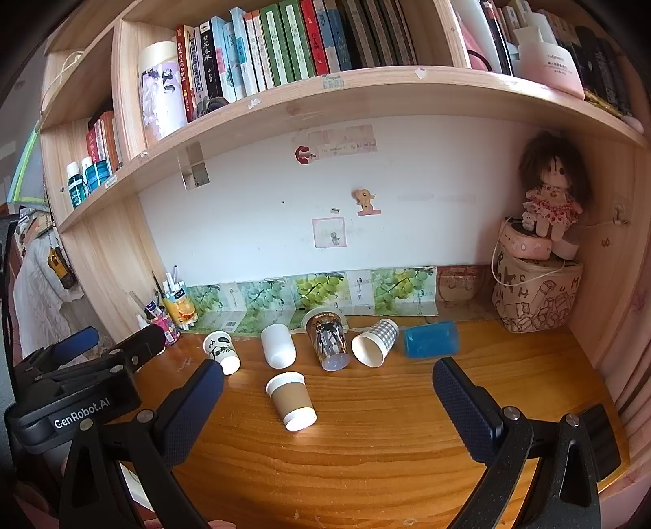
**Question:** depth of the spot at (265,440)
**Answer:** Approximately 0.363 m.

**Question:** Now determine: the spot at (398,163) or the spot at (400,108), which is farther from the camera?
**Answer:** The spot at (398,163).

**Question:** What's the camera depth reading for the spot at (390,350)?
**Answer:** Approximately 0.499 m.

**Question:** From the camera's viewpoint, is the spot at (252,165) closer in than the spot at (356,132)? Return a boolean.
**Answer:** False

